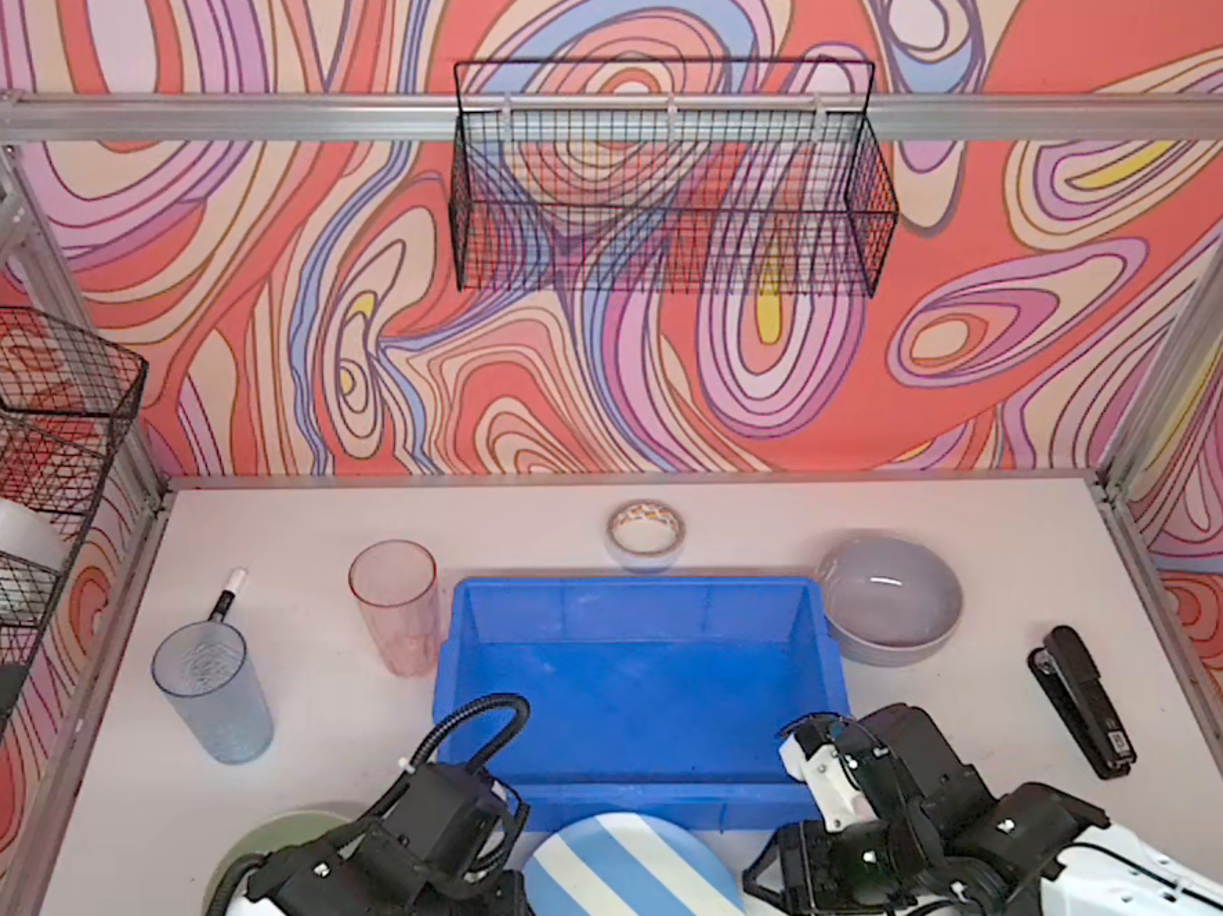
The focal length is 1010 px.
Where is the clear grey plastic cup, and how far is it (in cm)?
(203, 670), 97.9 cm
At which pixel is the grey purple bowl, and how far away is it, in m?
(901, 598), 1.100 m
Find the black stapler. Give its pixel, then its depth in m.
(1064, 666), 1.011 m
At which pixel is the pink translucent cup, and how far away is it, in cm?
(394, 582), 97.0 cm
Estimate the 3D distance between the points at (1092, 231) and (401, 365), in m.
0.757
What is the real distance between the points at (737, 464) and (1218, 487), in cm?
53.0
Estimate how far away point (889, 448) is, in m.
1.268
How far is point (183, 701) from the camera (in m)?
0.894
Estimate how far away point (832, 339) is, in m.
1.153
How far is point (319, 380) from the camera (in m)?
1.172
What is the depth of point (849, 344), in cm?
115.5
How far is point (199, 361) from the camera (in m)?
1.141
